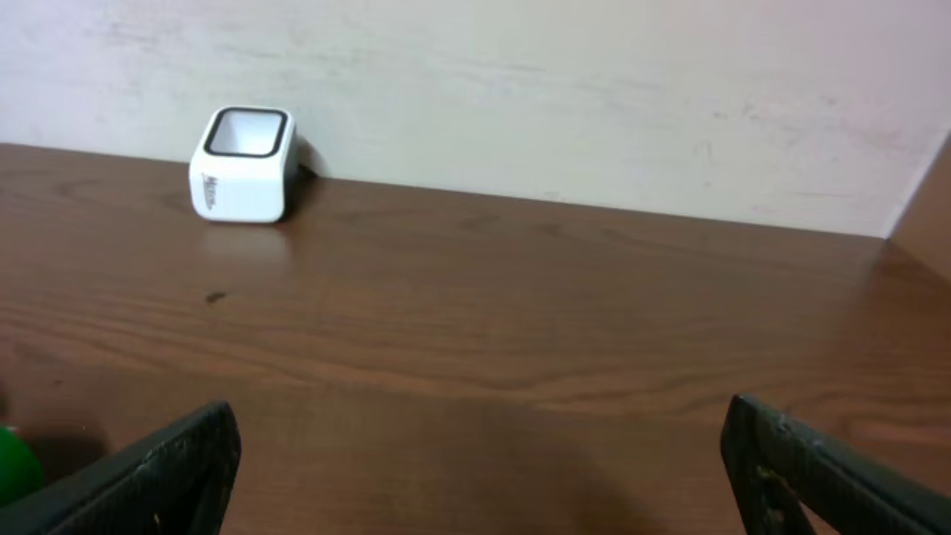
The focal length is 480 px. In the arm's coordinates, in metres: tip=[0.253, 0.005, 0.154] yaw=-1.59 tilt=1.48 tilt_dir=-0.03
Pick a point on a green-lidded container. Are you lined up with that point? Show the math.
Green-lidded container: at (27, 470)
Spot straight below the gripper: below the image
Gap right in the image: about -0.188 m
Gap up in the image: about 0.073 m
Image right, in the arm's axes = (cos(yaw), sin(yaw)) = (cos(-1.59), sin(-1.59)) = (-0.019, -1.000)
Image up, in the arm's axes = (-sin(yaw), cos(yaw)) = (1.000, -0.019)
Move = gap right * image right + gap up * image up = -0.188 * (-0.019, -1.000) + 0.073 * (1.000, -0.019) = (0.077, 0.187) m
Goal = tip + move = (0.253, 0.005) + (0.077, 0.187) = (0.330, 0.192) m
Length of the move = sqrt(0.077^2 + 0.187^2) = 0.202 m
Lined up (within 0.02 m)? 0.202 >= 0.02, so no
